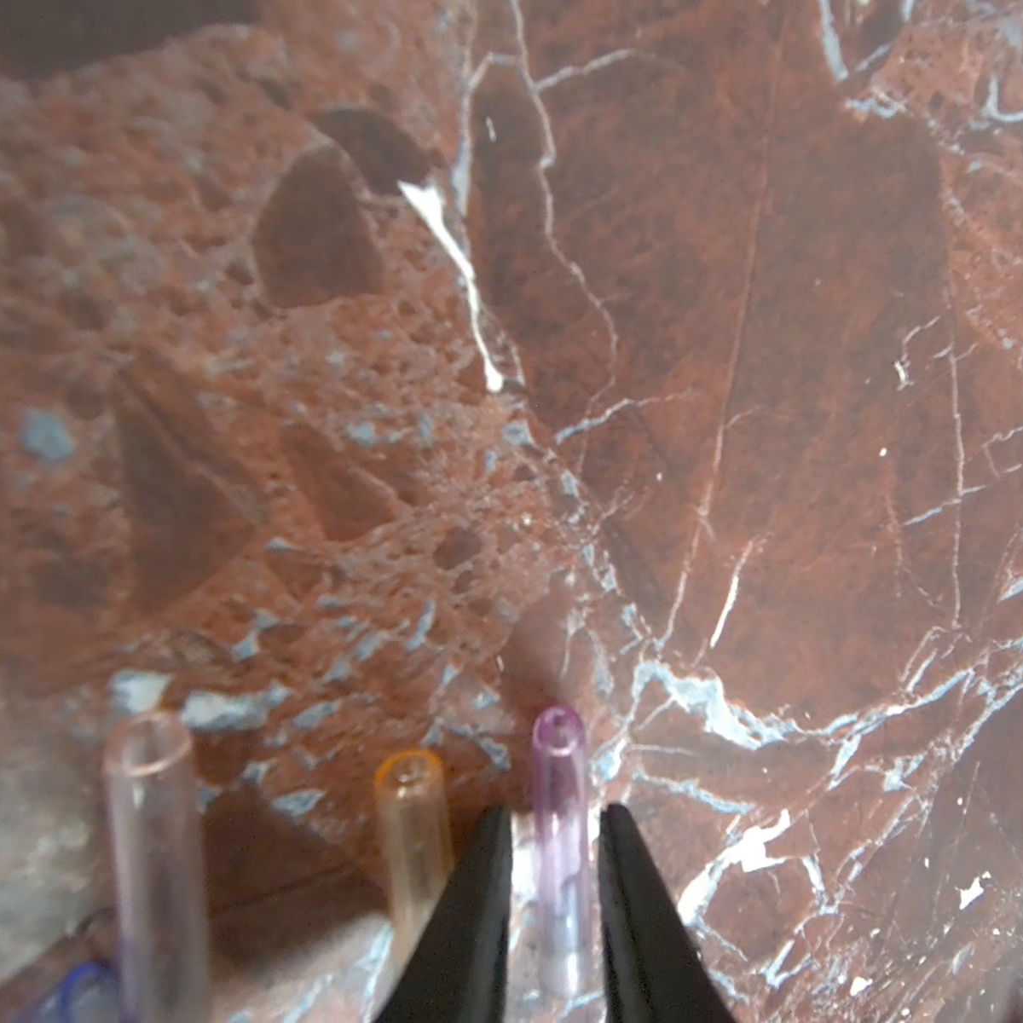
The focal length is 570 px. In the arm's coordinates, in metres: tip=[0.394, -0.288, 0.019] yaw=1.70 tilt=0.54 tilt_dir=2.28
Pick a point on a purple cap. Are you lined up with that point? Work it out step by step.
Purple cap: at (558, 781)
Going straight down, the gripper lands at: (542, 820)
Gap right in the image ≈ 0.004 m
Gap up in the image ≈ 0.007 m
Image right, in the arm's axes = (cos(yaw), sin(yaw)) = (cos(1.70), sin(1.70)) = (-0.129, 0.992)
Image up, in the arm's axes = (-sin(yaw), cos(yaw)) = (-0.992, -0.129)
Move = gap right × image right + gap up × image up = 0.004 × (-0.129, 0.992) + 0.007 × (-0.992, -0.129) = (-0.007, 0.003) m
Goal = tip + move = (0.394, -0.288) + (-0.007, 0.003) = (0.387, -0.285) m
Length of the move = √((-0.007)² + 0.003²) = 0.008 m
Lined up (within 0.02 m)? 0.008 < 0.02, so yes
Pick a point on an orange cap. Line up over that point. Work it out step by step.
Orange cap: at (413, 816)
Going straight down, the gripper lands at: (542, 820)
Gap right in the image ≈ -0.021 m
Gap up in the image ≈ 0.008 m
Image right, in the arm's axes = (cos(yaw), sin(yaw)) = (cos(1.70), sin(1.70)) = (-0.129, 0.992)
Image up, in the arm's axes = (-sin(yaw), cos(yaw)) = (-0.992, -0.129)
Move = gap right × image right + gap up × image up = -0.021 × (-0.129, 0.992) + 0.008 × (-0.992, -0.129) = (-0.005, -0.022) m
Goal = tip + move = (0.394, -0.288) + (-0.005, -0.022) = (0.389, -0.310) m
Length of the move = √((-0.005)² + (-0.022)²) = 0.023 m
Lined up already (within 0.02 m)? 0.023 ≥ 0.02, so no
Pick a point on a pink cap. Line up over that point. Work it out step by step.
Pink cap: at (149, 816)
Going straight down, the gripper lands at: (542, 820)
Gap right in the image ≈ -0.054 m
Gap up in the image ≈ 0.018 m
Image right, in the arm's axes = (cos(yaw), sin(yaw)) = (cos(1.70), sin(1.70)) = (-0.129, 0.992)
Image up, in the arm's axes = (-sin(yaw), cos(yaw)) = (-0.992, -0.129)
Move = gap right × image right + gap up × image up = -0.054 × (-0.129, 0.992) + 0.018 × (-0.992, -0.129) = (-0.011, -0.056) m
Goal = tip + move = (0.394, -0.288) + (-0.011, -0.056) = (0.383, -0.344) m
Length of the move = √((-0.011)² + (-0.056)²) = 0.057 m
Lined up already (within 0.02 m)? 0.057 ≥ 0.02, so no
